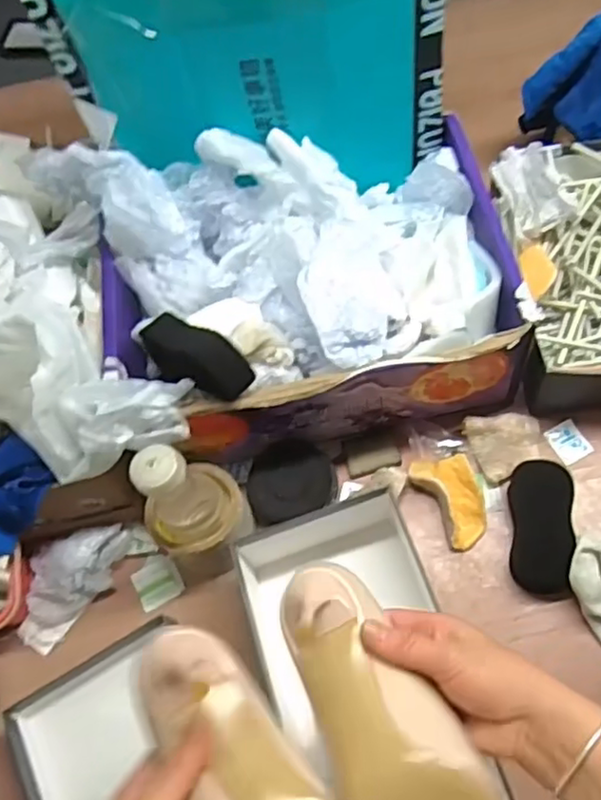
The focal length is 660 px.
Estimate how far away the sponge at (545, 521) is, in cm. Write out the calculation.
Edge pixels: (539, 459), (544, 599)
Real size ≈ 14.0 cm
Size in the image = √((544 − 539)² + (599 − 459)²) = 140 px
Distance = focal length × real size / size in the image = 660 × 14.0 / 140 = 66.0 cm
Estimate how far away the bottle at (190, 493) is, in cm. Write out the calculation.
Edge pixels: (162, 444), (200, 552)
Real size ≈ 10.2 cm
Size in the image = √((200 − 162)² + (552 − 444)²) = 114 px
Distance = focal length × real size / size in the image = 660 × 10.2 / 114 = 59.1 cm
